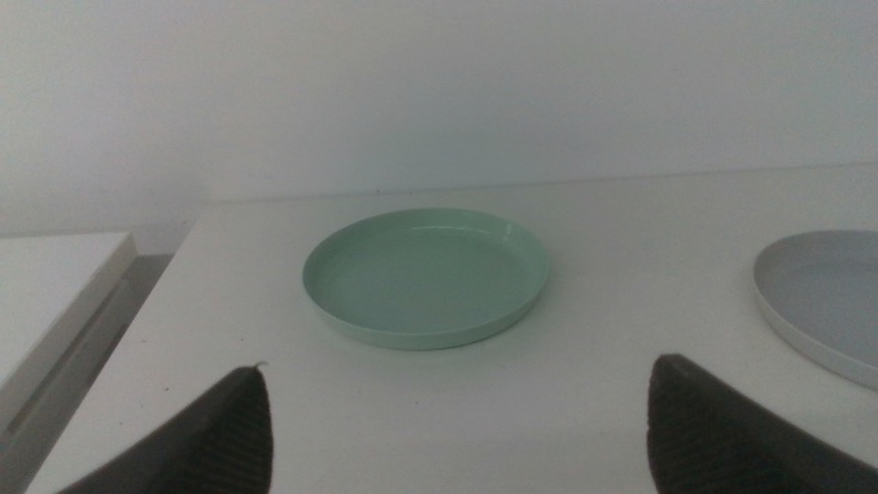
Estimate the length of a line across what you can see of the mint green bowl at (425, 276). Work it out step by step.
Physical span ≈ 17.9 cm
Opposite edges: (303, 279), (546, 279)
Span in pixels = 546 - 303 = 243 px
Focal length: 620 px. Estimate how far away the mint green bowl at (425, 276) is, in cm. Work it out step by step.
Depth = focal length * physical span / span in pixels = 620 * 17.9 / 243 = 45.7 cm
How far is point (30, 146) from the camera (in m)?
0.590
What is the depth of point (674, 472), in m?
0.108
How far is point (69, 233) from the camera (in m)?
0.635
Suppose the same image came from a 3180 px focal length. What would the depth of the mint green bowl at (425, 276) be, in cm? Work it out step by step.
Depth = focal length * physical span / span in pixels = 3180 * 17.9 / 243 = 234.2 cm
